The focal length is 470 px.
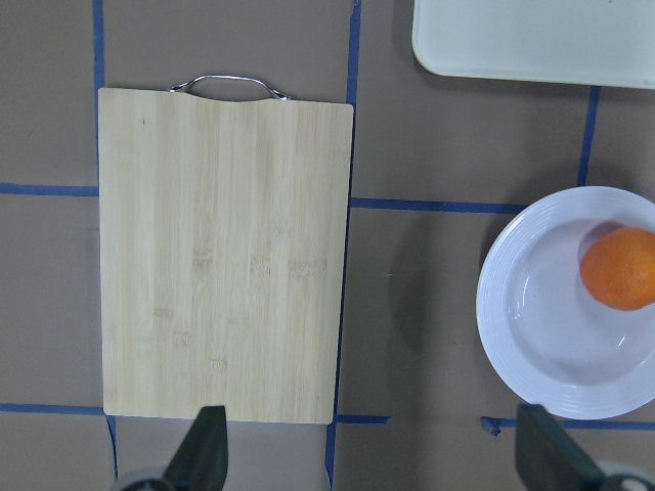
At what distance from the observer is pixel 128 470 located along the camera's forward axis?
20.89 inches

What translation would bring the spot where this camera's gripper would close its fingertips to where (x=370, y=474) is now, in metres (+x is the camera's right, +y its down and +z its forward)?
(0.034, 0.200, 0.378)

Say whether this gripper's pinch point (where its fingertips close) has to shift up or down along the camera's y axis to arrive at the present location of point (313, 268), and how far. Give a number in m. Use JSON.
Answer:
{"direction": "up", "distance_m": 0.036}

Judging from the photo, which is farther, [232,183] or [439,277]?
[439,277]

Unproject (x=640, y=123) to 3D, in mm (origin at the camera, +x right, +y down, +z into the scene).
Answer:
(314, -126, 479)

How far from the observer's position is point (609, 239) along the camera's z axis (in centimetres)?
45.1

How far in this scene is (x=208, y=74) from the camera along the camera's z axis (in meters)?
0.456

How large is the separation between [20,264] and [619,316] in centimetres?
62.1

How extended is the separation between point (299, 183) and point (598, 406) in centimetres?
38.8

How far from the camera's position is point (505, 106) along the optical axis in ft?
1.542

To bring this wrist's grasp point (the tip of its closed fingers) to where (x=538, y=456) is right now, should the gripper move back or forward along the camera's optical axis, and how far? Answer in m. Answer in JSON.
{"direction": "back", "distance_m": 0.031}

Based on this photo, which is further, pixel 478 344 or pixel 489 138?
pixel 478 344

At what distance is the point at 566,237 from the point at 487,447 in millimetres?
251

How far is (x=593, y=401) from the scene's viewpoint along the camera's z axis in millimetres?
498

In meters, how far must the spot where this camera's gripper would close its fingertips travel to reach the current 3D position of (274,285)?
0.329

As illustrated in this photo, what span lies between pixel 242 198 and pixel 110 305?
0.574 feet

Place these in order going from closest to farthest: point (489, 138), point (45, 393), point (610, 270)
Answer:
point (610, 270)
point (489, 138)
point (45, 393)

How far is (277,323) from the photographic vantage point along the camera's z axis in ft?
1.605

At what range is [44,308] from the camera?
493 mm

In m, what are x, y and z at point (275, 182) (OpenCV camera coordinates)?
(-0.053, -0.063, 0.463)

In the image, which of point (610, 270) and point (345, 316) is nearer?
point (610, 270)

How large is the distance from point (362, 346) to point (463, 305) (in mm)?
115

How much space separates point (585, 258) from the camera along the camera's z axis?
1.529 feet

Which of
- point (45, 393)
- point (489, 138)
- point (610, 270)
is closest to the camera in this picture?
point (610, 270)

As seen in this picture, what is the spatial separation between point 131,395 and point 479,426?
38.0 cm

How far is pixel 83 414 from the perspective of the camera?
0.516m

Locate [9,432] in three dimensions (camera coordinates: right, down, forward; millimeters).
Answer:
(-352, 203, 518)
